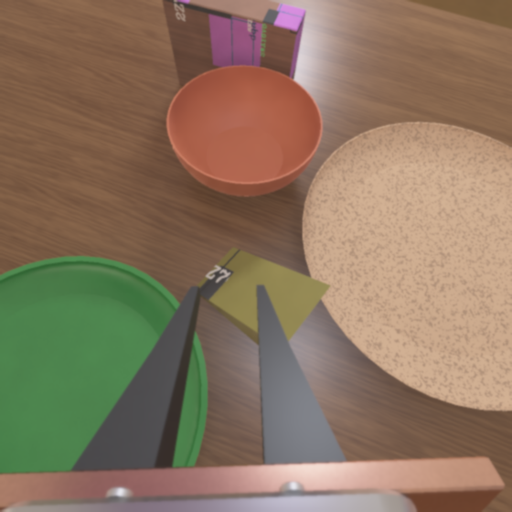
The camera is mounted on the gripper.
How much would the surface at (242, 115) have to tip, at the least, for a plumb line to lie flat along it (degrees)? 51 degrees.
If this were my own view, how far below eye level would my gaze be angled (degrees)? 68 degrees.
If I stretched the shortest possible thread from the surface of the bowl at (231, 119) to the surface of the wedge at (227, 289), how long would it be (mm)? 41mm.
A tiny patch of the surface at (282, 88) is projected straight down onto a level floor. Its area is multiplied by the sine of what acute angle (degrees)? 10 degrees.
